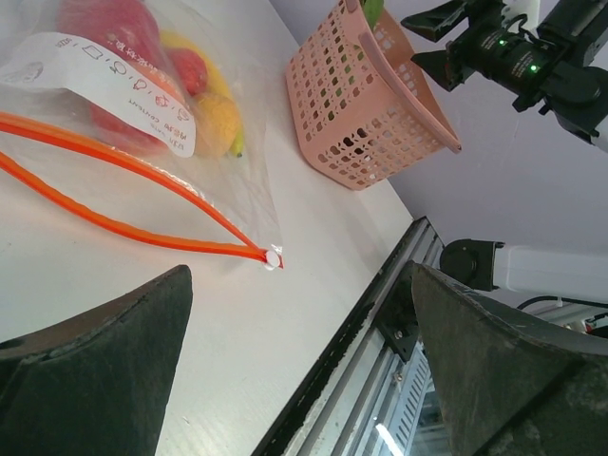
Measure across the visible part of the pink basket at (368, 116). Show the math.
Physical span ≈ 23.8 cm
Edges: (320, 27), (393, 173)
Span in the image = √((393 - 320)² + (173 - 27)²) = 163 px
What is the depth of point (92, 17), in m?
0.261
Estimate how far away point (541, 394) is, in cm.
6.8
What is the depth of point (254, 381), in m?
0.301
